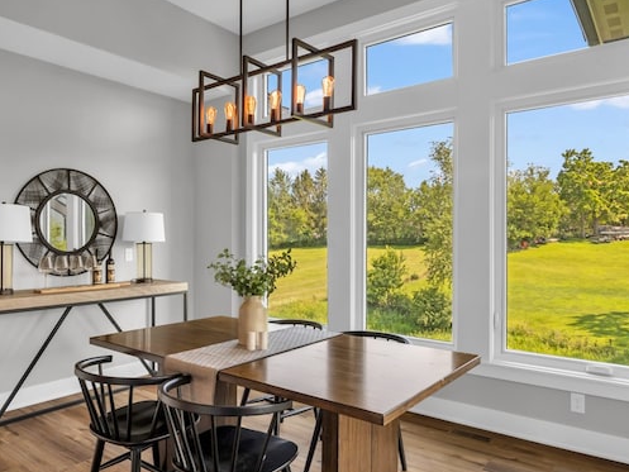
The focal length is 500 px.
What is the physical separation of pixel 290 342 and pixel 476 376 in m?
1.49

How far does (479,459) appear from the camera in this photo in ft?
9.50

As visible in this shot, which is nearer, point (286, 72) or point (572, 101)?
point (572, 101)

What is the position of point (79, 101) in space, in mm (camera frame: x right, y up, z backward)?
(-1921, 1095, -3965)

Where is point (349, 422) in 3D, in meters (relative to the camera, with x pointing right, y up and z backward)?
(0.14, -0.73, -1.96)

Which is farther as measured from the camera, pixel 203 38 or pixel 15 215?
pixel 203 38

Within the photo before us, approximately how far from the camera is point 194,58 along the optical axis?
4.16 meters

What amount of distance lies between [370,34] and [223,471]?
3.31 m

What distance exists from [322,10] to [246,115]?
2.01 meters

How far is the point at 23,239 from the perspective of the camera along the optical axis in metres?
3.20

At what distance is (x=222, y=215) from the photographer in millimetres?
4714

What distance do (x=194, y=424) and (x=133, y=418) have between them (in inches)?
25.5

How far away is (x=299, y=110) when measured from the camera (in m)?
2.30

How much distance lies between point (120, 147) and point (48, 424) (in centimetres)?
229

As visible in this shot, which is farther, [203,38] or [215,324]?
[203,38]

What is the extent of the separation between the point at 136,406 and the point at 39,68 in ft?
9.14

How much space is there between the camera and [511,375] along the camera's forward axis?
3.24 metres

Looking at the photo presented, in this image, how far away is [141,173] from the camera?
443cm

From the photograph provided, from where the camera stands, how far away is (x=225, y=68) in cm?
446

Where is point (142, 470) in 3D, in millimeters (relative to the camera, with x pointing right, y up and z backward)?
(-955, -1298, -2682)

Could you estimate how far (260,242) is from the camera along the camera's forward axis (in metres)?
4.65
